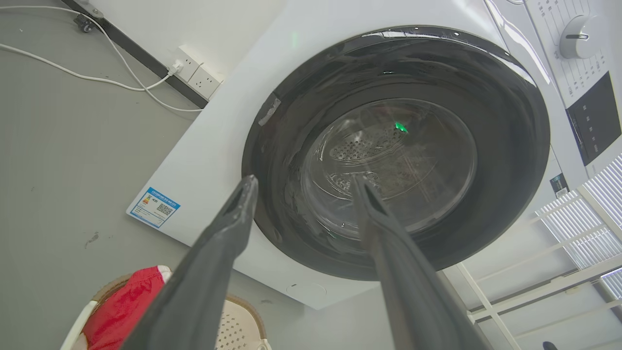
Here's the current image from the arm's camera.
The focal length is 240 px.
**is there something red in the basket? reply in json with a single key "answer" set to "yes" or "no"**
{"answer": "yes"}

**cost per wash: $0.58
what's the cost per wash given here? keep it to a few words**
$0.58 per wash

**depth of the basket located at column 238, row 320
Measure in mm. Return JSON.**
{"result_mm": 462}

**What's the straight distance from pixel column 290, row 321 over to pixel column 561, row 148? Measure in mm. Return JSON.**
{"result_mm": 763}

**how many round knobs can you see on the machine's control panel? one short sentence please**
there is one round knob.

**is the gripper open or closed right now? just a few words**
it's open

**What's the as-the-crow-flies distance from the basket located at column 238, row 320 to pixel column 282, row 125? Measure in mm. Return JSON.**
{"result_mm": 394}

